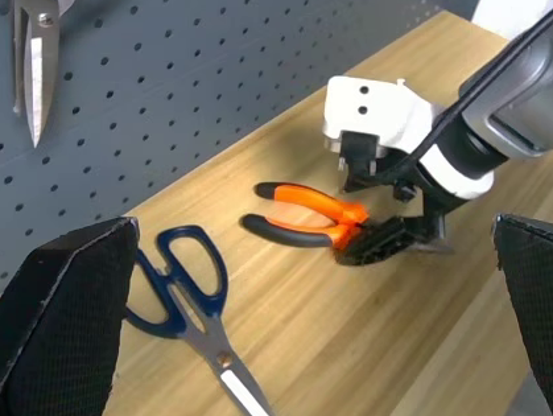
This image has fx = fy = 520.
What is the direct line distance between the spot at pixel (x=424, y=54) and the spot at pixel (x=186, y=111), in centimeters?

about 31.2 cm

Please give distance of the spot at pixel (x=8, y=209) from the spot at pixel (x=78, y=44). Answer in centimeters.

about 11.0 cm

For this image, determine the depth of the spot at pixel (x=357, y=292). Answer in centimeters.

about 36.6 cm

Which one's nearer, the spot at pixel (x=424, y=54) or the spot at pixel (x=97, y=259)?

the spot at pixel (x=97, y=259)

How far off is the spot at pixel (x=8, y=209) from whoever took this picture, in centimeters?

about 31.0 cm

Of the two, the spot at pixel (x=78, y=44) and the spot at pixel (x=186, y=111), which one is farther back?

the spot at pixel (x=186, y=111)

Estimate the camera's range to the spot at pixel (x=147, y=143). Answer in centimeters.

about 37.1 cm

